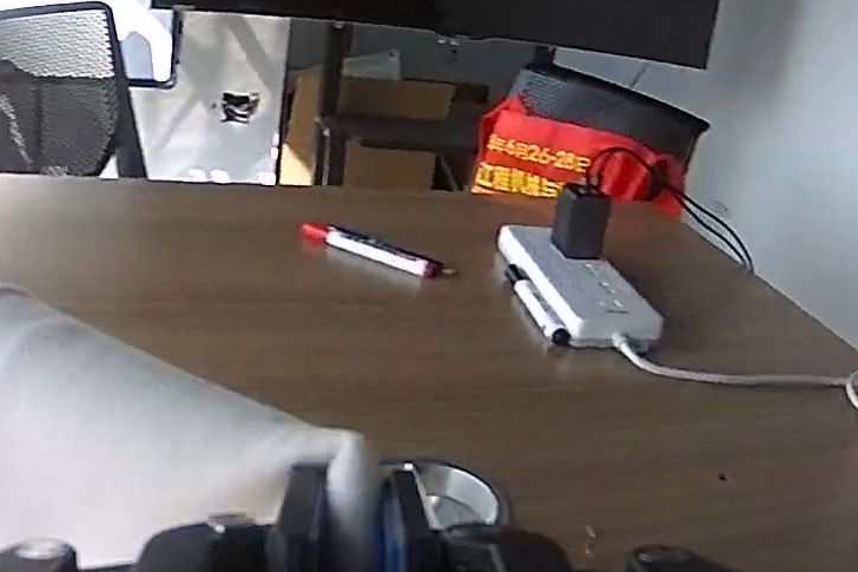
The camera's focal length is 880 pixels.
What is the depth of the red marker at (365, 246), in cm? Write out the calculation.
True size ~ 15.7 cm
Edges: (303, 225), (446, 275)
Apparent size = sqrt((446 - 303)**2 + (275 - 225)**2) = 151 px
Distance from the camera = focal length * true size / apparent size = 880 * 15.7 / 151 = 91.5 cm
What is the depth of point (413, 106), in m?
2.167
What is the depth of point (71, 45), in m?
1.624
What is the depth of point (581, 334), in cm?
72.6
